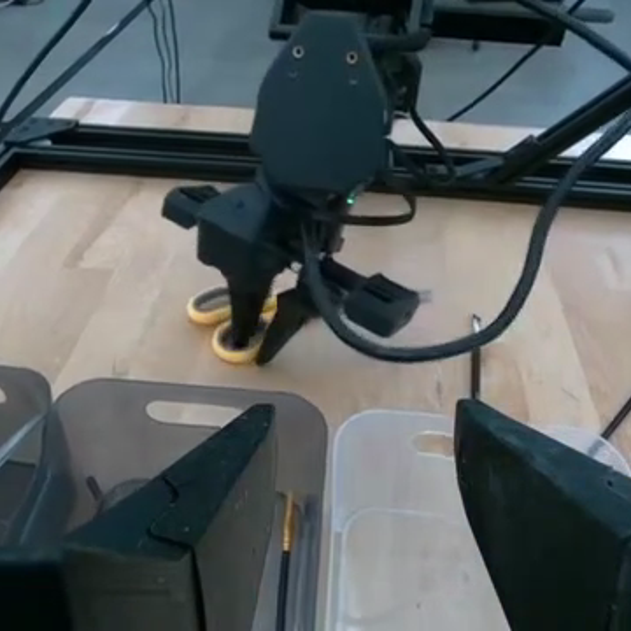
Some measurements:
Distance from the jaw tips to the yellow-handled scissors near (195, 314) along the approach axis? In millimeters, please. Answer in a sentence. Along the tool axis, the yellow-handled scissors near (195, 314) sits beyond the tool tip by 321 mm.
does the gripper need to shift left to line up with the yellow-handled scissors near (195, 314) yes
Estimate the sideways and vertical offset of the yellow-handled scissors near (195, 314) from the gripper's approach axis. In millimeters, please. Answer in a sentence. In the tool frame, pointing the fingers straight at the yellow-handled scissors near (195, 314) calls for a shift of 100 mm left and 91 mm down.
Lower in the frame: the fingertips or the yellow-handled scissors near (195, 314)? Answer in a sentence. The fingertips are lower in the frame.
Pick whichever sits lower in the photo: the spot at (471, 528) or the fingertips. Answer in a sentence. In the photo, the spot at (471, 528) appears lower than the fingertips.
